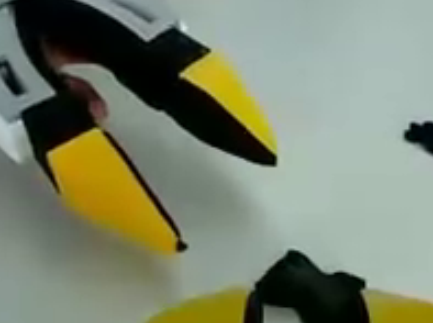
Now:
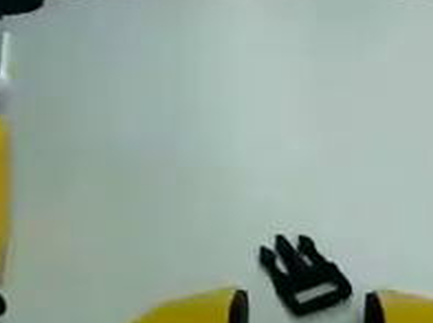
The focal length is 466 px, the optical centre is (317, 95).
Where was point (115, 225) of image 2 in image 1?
[288, 149]
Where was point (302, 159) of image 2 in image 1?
[392, 91]
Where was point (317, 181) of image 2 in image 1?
[412, 102]
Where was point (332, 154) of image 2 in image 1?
[412, 86]
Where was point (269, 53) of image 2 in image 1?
[314, 29]
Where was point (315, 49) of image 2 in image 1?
[348, 22]
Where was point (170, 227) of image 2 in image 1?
[331, 143]
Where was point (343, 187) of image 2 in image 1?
[432, 103]
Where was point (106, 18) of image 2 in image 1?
hidden
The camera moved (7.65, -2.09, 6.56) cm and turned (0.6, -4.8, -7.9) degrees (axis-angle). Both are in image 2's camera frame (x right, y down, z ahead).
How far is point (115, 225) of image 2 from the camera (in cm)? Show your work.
In image 1: (288, 149)
Lens distortion: too large to triangulate
Depth by eye ~ 15.8 cm
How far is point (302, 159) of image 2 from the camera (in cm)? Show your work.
In image 1: (392, 91)
Lens distortion: small
With the camera's turn undone = (392, 91) rotated by (-0.6, 4.8, 7.9) degrees = (432, 109)
Disparity in x = 432 - 302 = 130 px
Pixels from centre = 432 - 317 = 115 px
Depth = (focal length * move right - pixels from centre * move ahead) / disparity = (466 * 7.65 - 115 * 6.56) / 130 = (3564.9 - 754.4) / 130 = 2810.5 / 130 = 21.6 cm
